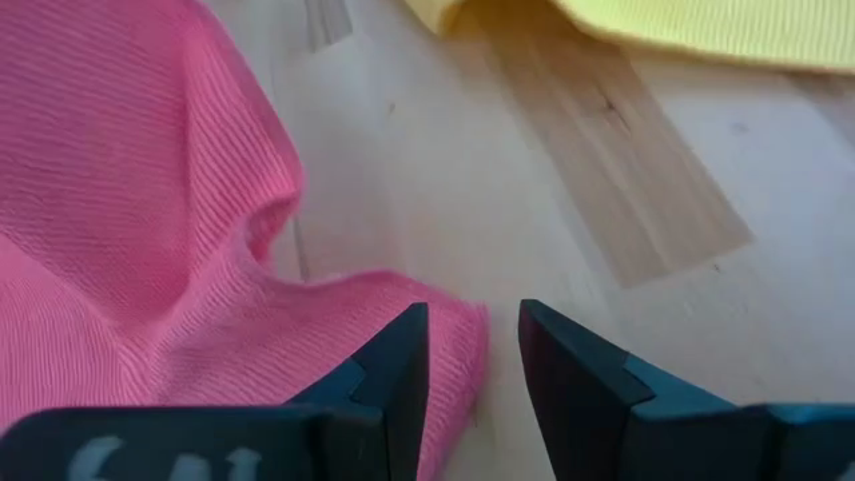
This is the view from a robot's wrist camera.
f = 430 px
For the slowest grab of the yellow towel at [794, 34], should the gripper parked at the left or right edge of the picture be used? left
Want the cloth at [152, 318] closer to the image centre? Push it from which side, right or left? left
